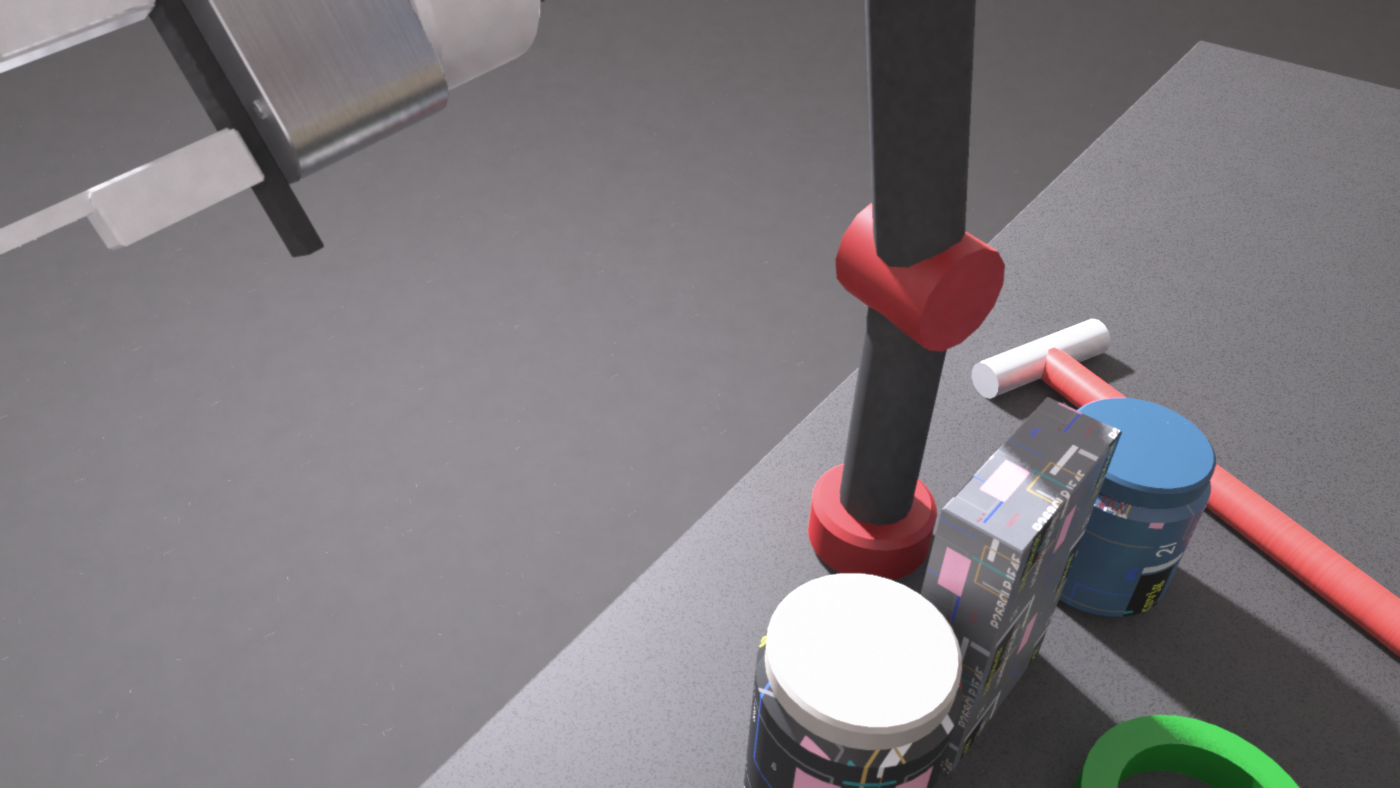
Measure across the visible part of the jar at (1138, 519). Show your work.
Physical span ≈ 12.0 cm
Edges: (1129, 615), (1150, 402)
Apparent span = √((1150 − 1129)² + (615 − 402)²) = 214 px
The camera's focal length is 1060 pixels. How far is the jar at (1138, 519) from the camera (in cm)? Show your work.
Depth = focal length × physical span / apparent span = 1060 × 12.0 / 214 = 59.4 cm
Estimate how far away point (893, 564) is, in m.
0.606
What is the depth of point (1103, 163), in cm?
103.6
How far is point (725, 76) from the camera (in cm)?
307.7
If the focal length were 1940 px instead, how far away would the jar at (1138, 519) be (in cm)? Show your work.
Depth = focal length × physical span / apparent span = 1940 × 12.0 / 214 = 108.8 cm
